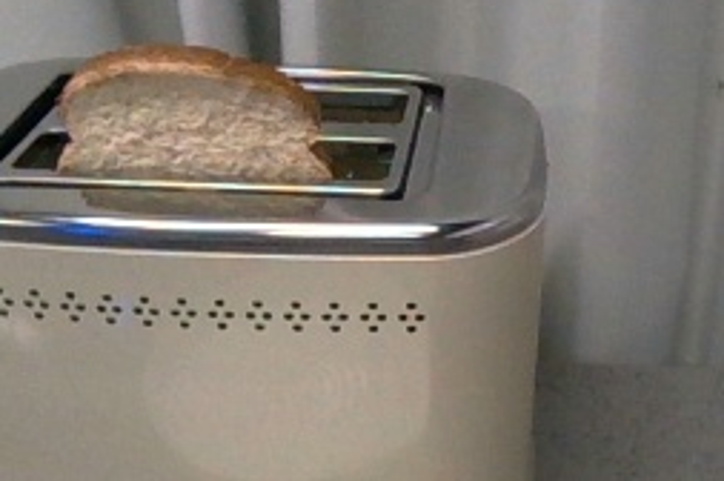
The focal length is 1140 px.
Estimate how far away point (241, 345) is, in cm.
41.0
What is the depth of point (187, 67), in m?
0.40
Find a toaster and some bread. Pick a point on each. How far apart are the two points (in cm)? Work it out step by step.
Toaster: at (218, 382), depth ≈ 41.9 cm
Bread: at (150, 110), depth ≈ 40.5 cm
Difference across the image ≈ 10.0 cm
Depth difference = 41.9 - 40.5 = 1.4 cm
Total distance = √(difference across the image² + depth difference²) = √(10.0² + 1.4²) = 10.1 cm
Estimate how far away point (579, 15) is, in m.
0.56
